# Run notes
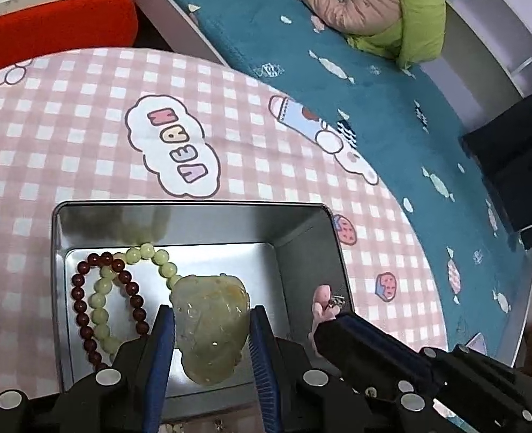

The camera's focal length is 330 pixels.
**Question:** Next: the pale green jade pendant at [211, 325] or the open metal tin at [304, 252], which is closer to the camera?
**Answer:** Pretty sure it's the pale green jade pendant.

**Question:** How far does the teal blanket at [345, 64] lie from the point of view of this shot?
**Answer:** Roughly 39.8 inches.

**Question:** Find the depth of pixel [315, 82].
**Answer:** Depth: 34.2 inches.

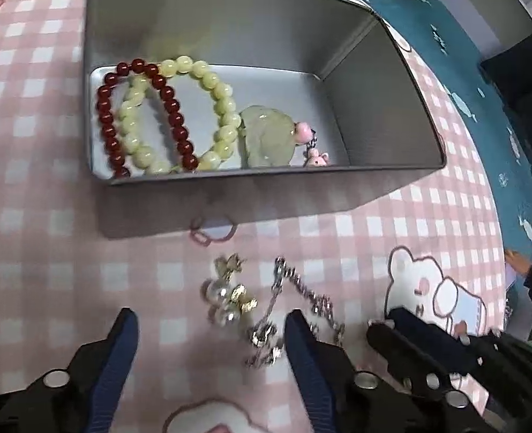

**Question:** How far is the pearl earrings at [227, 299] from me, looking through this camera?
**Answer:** Maybe 5.7 inches.

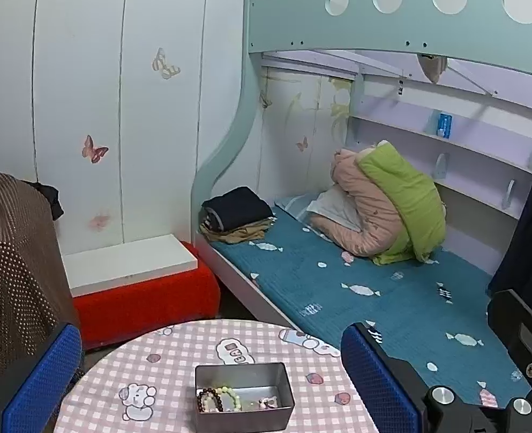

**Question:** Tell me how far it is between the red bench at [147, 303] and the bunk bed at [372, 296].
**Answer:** My estimate is 37.9 inches.

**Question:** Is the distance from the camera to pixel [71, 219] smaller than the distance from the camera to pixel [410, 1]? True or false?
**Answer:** false

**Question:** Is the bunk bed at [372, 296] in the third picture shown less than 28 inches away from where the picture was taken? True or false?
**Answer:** false

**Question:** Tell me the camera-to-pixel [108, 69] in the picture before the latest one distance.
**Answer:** Depth: 5.7 inches.

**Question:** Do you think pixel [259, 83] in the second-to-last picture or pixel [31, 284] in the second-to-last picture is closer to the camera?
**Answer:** Pixel [31, 284] in the second-to-last picture is closer.

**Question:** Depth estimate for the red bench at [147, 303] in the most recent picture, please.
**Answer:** Estimated at 52.4 inches.

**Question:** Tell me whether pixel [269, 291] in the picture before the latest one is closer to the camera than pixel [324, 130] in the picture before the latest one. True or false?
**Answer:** true

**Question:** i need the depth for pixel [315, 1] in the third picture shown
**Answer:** About 43.7 inches.

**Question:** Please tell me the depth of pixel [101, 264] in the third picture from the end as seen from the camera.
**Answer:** Somewhere near 6.7 inches.

